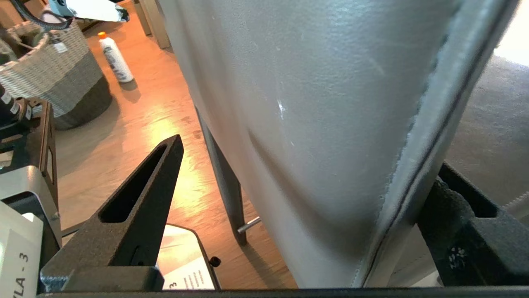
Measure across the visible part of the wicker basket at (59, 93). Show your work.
True span ≈ 36.8 cm
Edge pixels: (35, 46), (76, 125)
Span in pixels = √((76 - 35)² + (125 - 46)²) = 89 px
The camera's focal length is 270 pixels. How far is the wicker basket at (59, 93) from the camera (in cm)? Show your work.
Distance = focal length · true span / span in pixels = 270 · 36.8 / 89 = 111.6 cm
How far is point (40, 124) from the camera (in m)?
0.494
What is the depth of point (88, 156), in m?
1.127
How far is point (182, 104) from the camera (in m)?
1.244
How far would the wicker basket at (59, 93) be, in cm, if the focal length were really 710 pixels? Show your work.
Distance = focal length · true span / span in pixels = 710 · 36.8 / 89 = 293.6 cm
